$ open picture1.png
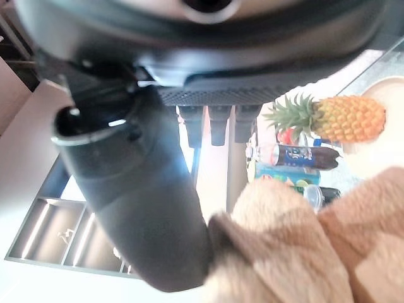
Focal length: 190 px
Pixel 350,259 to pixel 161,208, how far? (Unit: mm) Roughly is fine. 79 millimeters
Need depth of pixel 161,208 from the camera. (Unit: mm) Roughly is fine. 70 millimeters
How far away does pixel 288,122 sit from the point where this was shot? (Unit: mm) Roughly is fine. 387 millimeters
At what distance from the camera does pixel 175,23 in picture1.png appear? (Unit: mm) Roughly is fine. 44 millimeters
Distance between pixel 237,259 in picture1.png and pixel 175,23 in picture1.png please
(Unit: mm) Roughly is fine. 81 millimeters
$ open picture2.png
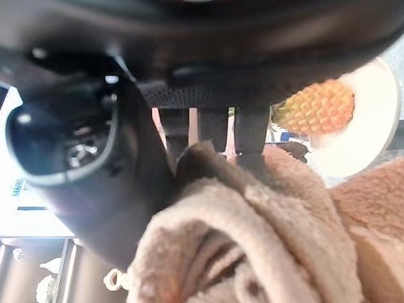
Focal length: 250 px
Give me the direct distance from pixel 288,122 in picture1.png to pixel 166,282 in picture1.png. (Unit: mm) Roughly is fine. 377 millimeters
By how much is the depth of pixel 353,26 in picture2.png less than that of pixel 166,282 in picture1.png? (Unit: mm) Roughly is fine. 34 millimeters
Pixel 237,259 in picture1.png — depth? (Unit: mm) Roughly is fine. 76 millimeters
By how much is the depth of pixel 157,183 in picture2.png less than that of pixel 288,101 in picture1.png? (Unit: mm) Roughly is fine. 320 millimeters
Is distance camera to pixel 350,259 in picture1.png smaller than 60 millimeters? no
